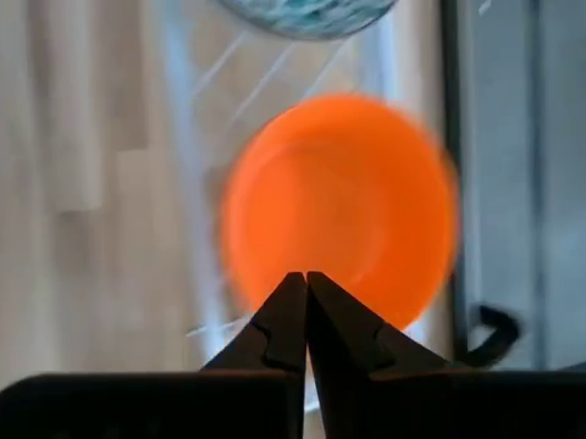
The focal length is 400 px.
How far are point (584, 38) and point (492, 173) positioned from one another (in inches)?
29.99

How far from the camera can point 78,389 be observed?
3.4 centimetres

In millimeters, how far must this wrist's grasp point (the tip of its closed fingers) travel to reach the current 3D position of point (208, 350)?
298

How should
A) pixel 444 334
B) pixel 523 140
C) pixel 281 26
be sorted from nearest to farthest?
pixel 281 26 < pixel 444 334 < pixel 523 140

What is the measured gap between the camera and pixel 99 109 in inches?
12.82

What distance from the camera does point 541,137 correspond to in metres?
1.675

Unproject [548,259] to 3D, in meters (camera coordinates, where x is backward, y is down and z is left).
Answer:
(-1.748, 0.170, -1.085)

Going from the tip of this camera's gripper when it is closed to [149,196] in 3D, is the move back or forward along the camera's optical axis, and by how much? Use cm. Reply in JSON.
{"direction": "forward", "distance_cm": 23.6}

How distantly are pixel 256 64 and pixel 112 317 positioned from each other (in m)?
0.267

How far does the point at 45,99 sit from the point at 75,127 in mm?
30

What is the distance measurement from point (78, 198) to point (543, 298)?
193.3cm

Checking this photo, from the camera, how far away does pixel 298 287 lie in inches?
3.70

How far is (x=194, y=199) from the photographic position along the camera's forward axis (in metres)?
0.362

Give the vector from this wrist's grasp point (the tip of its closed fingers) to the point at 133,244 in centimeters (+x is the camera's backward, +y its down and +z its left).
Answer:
(-23.3, 0.3, 14.4)

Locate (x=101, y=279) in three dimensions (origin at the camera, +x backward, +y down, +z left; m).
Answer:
(-0.333, 0.052, 0.164)

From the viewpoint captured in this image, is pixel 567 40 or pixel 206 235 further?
pixel 567 40

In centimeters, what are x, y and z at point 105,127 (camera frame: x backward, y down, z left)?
(-32.8, -7.8, 15.9)

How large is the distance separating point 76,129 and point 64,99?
2.6 centimetres

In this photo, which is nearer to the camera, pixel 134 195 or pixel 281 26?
pixel 281 26

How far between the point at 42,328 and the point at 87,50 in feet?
0.765

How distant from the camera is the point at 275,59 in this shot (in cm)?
38.6

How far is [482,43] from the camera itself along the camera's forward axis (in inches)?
59.43

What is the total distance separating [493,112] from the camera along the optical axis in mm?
1557

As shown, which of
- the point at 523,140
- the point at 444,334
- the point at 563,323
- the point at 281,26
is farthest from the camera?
the point at 563,323

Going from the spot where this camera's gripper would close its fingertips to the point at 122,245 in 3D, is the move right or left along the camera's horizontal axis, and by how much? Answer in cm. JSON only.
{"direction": "left", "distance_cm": 15.3}

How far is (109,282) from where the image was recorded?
336 mm

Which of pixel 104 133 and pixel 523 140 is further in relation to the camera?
pixel 523 140
